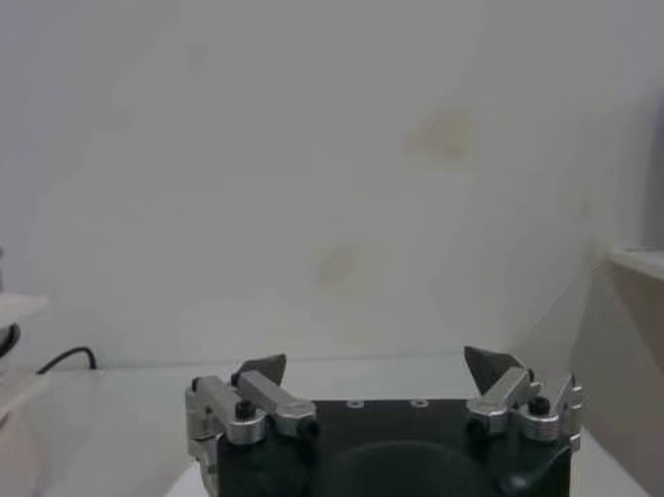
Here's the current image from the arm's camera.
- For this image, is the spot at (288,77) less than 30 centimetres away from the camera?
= nope
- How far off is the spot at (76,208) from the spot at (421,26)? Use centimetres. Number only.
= 51
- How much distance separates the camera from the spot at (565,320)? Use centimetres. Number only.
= 66
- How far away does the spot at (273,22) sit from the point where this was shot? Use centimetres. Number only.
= 56
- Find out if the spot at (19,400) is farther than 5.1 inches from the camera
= yep
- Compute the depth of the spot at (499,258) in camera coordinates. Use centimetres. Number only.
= 64
